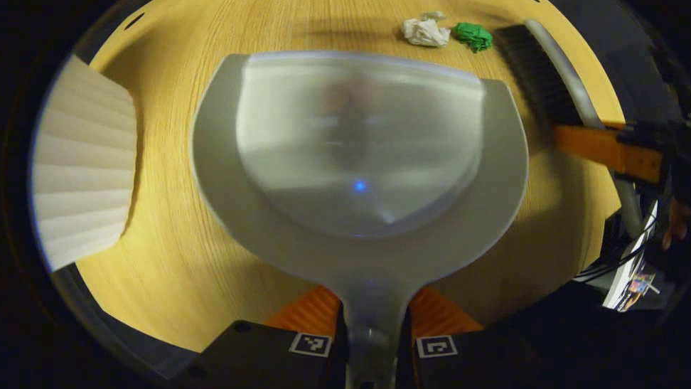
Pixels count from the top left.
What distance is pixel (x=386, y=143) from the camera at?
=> Approximately 0.155 m
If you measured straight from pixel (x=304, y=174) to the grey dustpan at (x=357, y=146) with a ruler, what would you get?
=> Approximately 0.044 m
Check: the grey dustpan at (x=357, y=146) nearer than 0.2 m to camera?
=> Yes
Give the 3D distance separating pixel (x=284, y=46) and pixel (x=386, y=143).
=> Approximately 0.135 m
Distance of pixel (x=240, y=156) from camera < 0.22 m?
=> Yes
